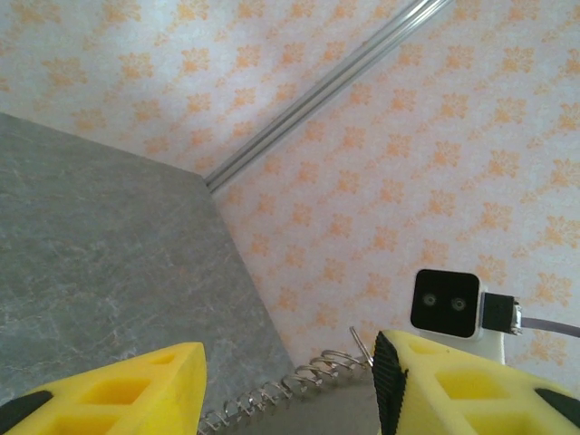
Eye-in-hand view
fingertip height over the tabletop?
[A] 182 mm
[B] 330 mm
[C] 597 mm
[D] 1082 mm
B
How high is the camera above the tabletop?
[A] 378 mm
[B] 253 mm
A
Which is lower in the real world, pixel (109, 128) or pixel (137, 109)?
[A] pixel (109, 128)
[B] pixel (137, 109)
A
